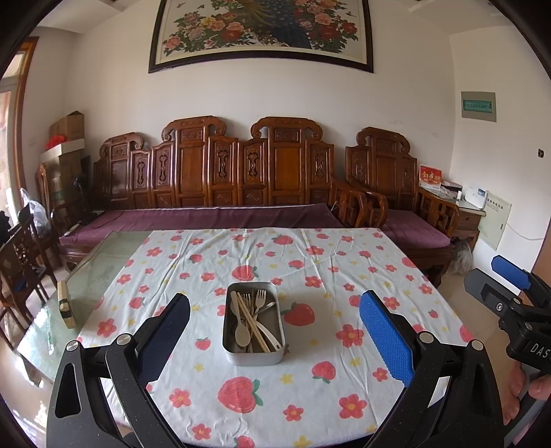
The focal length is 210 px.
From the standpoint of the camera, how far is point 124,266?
24.73 inches

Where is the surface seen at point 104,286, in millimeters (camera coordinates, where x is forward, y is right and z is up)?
(522, -570, -172)

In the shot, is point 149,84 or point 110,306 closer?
point 110,306

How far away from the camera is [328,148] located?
143.7 centimetres

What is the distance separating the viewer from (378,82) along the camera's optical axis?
4.070 feet

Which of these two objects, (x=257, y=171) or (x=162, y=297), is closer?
(x=162, y=297)

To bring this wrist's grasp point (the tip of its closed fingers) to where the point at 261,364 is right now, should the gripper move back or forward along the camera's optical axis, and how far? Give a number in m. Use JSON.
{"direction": "forward", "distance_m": 0.234}

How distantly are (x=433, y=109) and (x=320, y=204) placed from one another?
1507 millimetres

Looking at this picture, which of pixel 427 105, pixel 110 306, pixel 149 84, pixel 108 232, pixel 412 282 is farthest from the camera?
pixel 427 105

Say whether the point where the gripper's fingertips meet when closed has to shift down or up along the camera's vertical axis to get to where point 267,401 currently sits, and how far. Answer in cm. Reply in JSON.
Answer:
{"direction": "down", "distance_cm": 26.9}

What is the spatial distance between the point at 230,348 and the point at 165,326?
37.6 cm

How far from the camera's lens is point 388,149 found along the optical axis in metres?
1.441

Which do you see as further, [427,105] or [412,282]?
[427,105]

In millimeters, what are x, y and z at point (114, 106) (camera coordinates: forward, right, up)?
(1190, -1403, 1121)

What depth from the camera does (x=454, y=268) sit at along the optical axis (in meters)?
1.337

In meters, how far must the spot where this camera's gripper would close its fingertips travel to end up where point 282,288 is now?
0.474

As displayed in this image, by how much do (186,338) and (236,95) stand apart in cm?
154.2

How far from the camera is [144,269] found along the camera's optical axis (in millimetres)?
624

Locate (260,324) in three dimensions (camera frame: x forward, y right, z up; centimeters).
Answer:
(43.9, -3.3, -20.0)

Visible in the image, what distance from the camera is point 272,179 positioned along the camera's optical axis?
1.480 m

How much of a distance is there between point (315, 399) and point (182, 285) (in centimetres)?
46.9

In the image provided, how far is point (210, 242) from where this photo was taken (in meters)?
0.808

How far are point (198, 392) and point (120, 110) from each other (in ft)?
6.655

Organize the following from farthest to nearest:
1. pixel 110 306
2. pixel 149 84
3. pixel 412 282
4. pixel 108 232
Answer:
1. pixel 149 84
2. pixel 108 232
3. pixel 412 282
4. pixel 110 306

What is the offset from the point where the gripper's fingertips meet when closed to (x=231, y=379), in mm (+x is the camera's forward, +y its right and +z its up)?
(206, -85, -246)

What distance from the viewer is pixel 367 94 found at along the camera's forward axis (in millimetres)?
1296

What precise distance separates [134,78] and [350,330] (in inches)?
85.19
